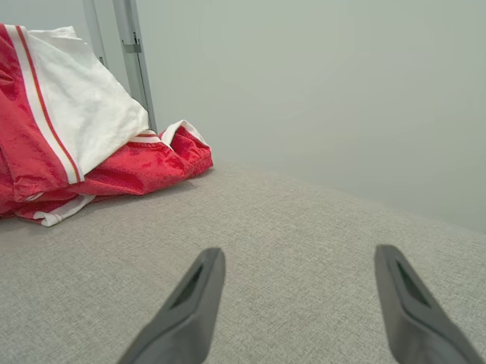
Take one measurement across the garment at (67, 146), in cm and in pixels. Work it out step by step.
True size ≈ 20.0 cm
Edge pixels: (62, 28), (70, 215)
Size in pixels = √((70 − 62)² + (215 − 28)²) = 187 px
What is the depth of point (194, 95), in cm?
100.0
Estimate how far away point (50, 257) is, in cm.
32.2
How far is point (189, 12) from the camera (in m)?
0.897
